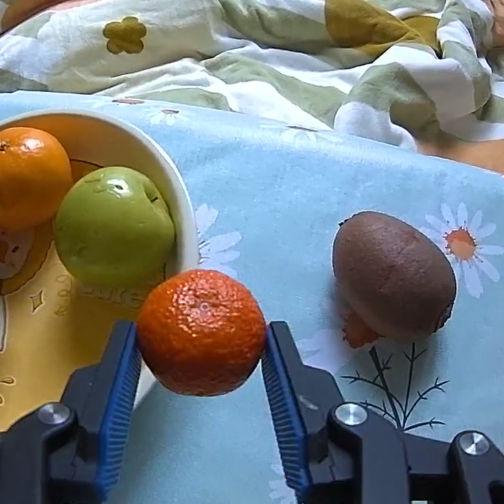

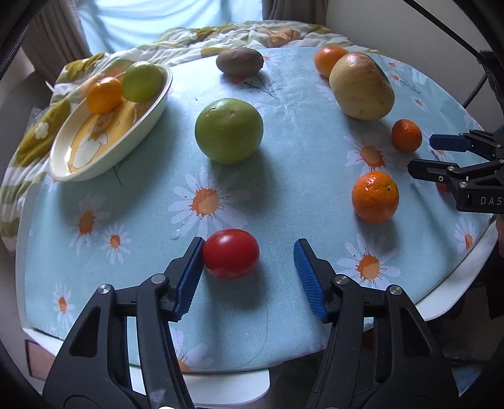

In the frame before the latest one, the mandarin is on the left.
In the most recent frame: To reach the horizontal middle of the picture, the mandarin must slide left.
